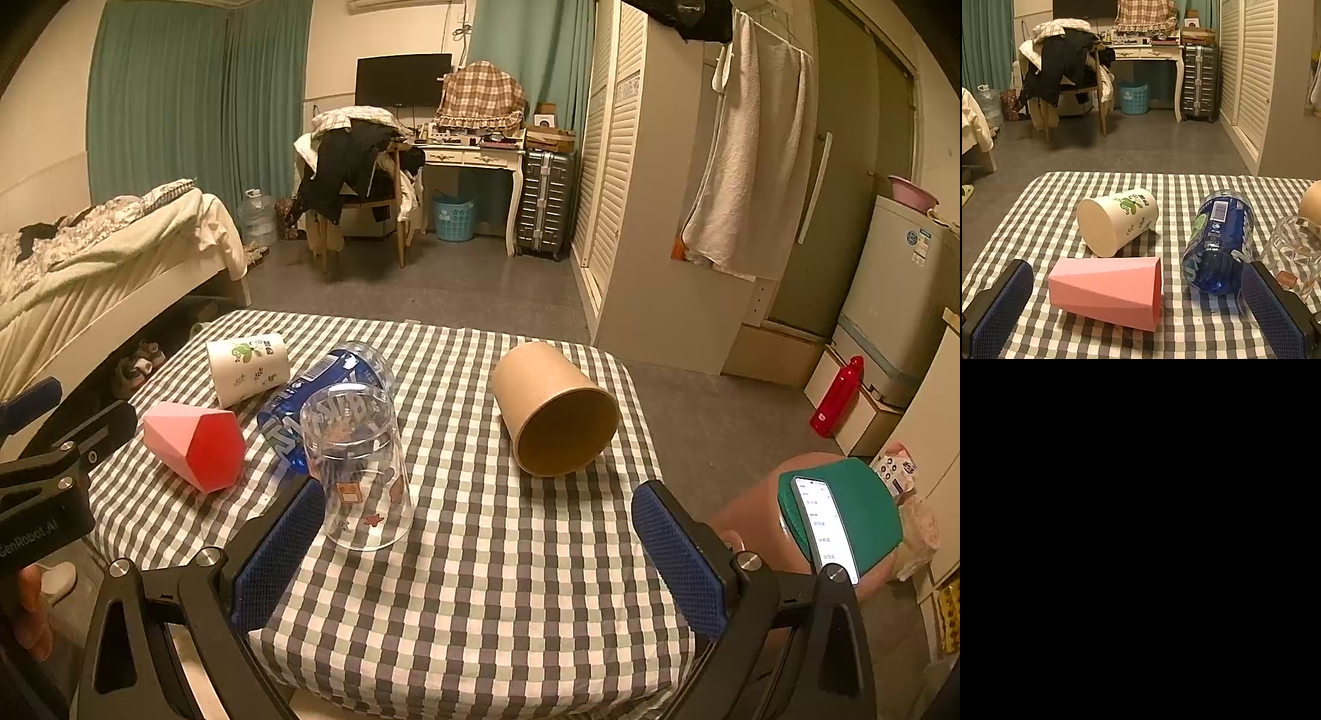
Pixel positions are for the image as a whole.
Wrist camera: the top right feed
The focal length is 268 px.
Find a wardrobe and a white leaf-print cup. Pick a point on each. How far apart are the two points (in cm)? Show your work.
Wardrobe: at (1259, 64), depth: about 140.0 cm
White leaf-print cup: at (1115, 218), depth: about 27.9 cm
Offset across the image: about 111.1 cm
Depth offset = 140.0 - 27.9 = 112.1 cm
Distance = sqrt(offset across the image^2 + depth offset^2) = sqrt(111.1^2 + 112.1^2) = 157.8 cm
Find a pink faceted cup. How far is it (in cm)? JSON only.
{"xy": [1110, 290], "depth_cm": 20.4}
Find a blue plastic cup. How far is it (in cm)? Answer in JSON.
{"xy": [1218, 245], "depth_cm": 23.2}
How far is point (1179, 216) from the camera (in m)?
0.374
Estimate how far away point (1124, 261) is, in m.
0.222
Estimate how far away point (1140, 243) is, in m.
0.328
